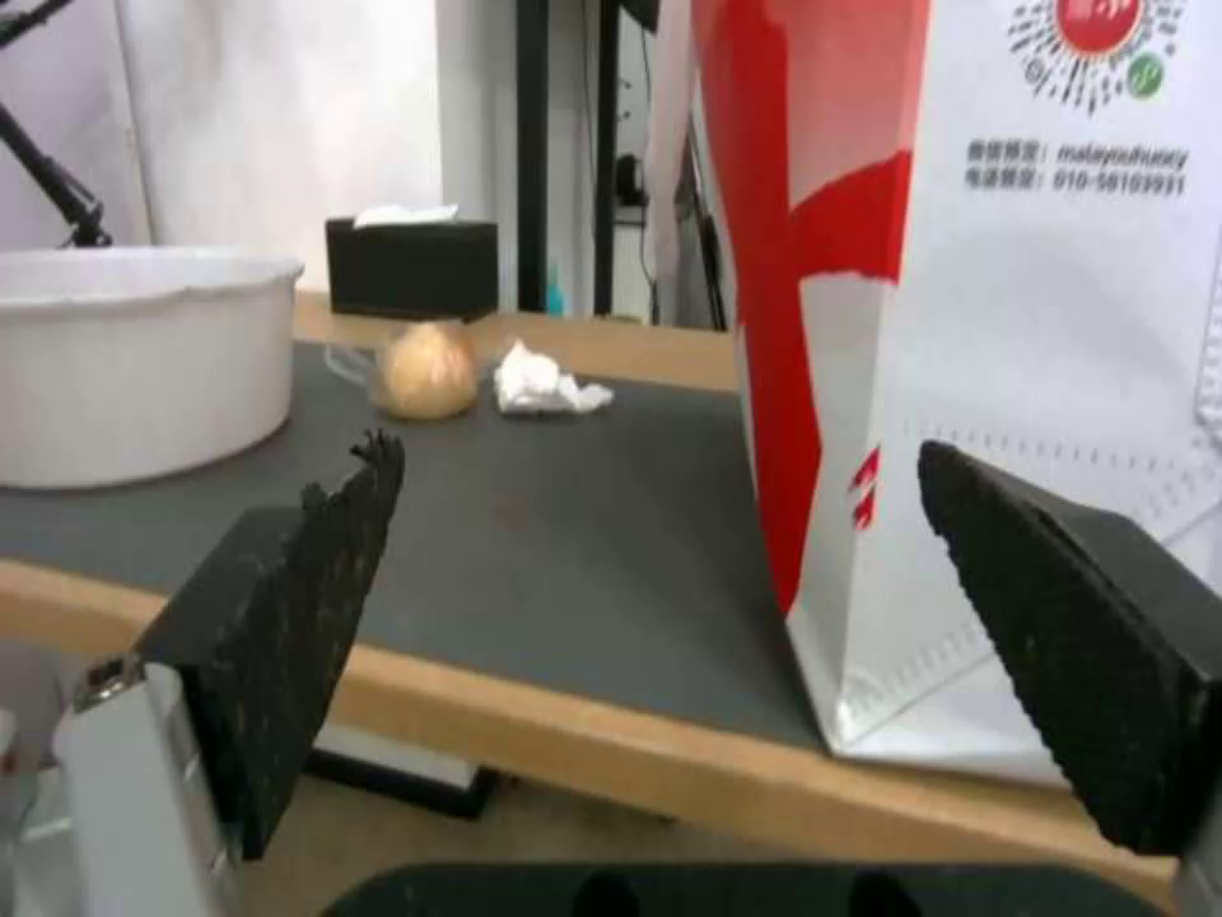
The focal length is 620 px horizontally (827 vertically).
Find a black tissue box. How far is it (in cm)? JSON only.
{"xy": [421, 271], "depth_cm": 80.6}
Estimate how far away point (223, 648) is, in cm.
7.5
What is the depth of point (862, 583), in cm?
21.5
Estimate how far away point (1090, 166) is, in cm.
18.2
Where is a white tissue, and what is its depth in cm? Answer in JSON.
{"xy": [532, 386], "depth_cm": 50.7}
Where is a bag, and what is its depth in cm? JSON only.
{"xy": [965, 192], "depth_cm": 19.1}
